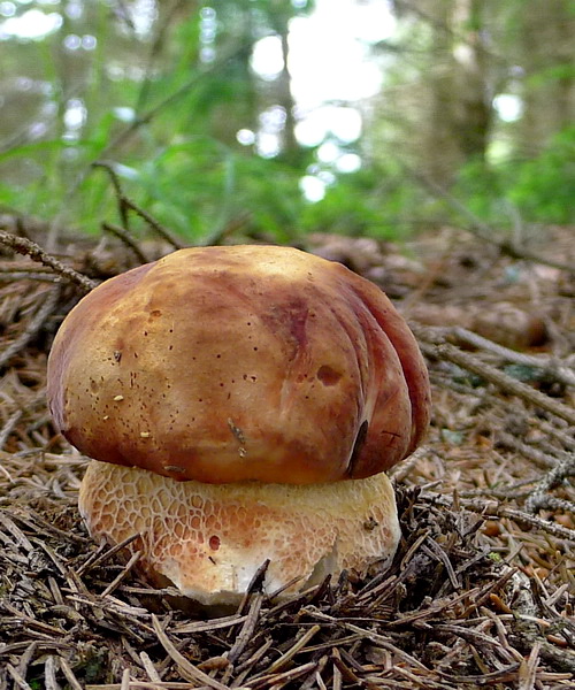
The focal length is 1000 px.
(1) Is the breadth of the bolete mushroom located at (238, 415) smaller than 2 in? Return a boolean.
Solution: false
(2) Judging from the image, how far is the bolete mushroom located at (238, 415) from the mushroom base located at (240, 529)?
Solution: 1.2 in
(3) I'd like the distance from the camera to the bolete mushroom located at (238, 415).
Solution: 8.7 in
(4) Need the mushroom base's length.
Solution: 2.9 in
